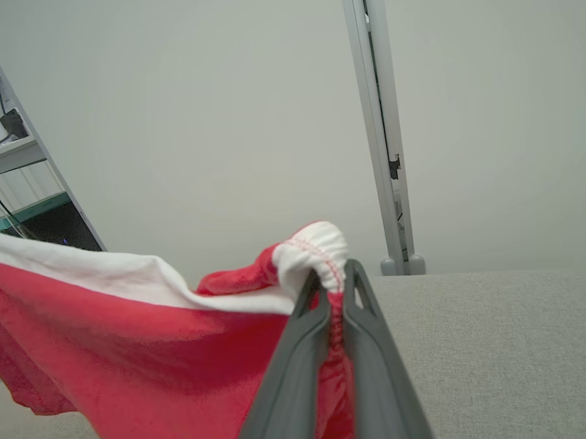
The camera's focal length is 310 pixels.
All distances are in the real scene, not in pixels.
| the spot at <221, 128> to the spot at <119, 350> straight line | 26.0 inches |
| pixel of the garment | <120, 342> |
